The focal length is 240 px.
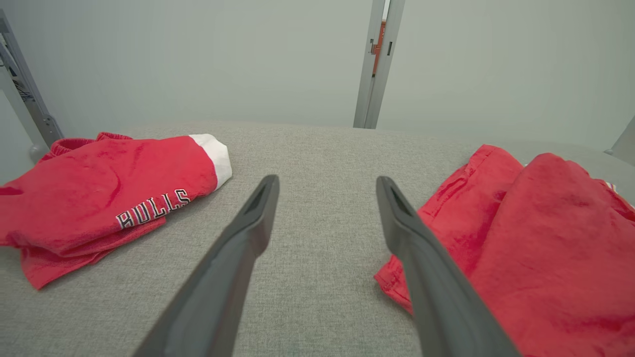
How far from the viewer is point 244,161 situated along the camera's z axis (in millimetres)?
321

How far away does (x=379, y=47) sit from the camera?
655mm

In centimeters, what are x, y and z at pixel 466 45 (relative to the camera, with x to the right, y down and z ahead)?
(41.4, -34.6, 64.9)

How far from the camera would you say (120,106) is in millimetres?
714

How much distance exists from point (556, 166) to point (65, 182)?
0.50 m

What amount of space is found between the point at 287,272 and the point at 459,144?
0.39 metres

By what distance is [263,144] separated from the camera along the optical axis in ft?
1.21

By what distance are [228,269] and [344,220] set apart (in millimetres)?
190

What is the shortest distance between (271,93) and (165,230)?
1.848ft

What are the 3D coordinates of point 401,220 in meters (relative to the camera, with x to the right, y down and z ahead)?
(0.028, 0.017, 0.081)

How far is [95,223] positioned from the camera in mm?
187

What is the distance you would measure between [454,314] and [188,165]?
0.864ft

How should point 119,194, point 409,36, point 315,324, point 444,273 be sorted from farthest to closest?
point 409,36 → point 119,194 → point 315,324 → point 444,273

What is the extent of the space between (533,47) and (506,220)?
735 millimetres

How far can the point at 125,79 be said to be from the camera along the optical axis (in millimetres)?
671

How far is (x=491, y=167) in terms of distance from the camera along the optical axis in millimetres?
335

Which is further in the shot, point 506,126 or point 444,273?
point 506,126

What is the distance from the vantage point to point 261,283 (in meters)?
0.19

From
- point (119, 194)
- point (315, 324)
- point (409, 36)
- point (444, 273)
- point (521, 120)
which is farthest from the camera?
point (521, 120)

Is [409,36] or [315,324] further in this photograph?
[409,36]

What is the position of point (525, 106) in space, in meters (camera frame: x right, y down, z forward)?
(0.673, -0.208, 0.754)

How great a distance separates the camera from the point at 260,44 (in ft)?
2.08
